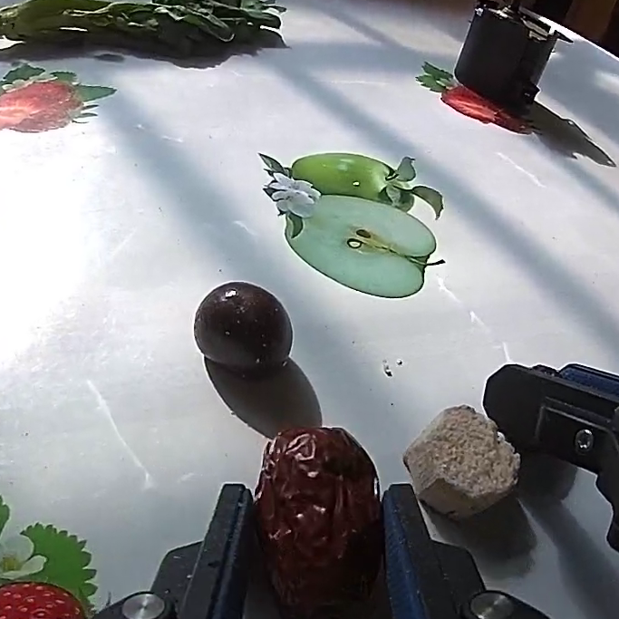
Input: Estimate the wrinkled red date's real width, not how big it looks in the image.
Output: The wrinkled red date: about 26 mm.
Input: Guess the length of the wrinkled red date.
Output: It comes to about 39 mm.
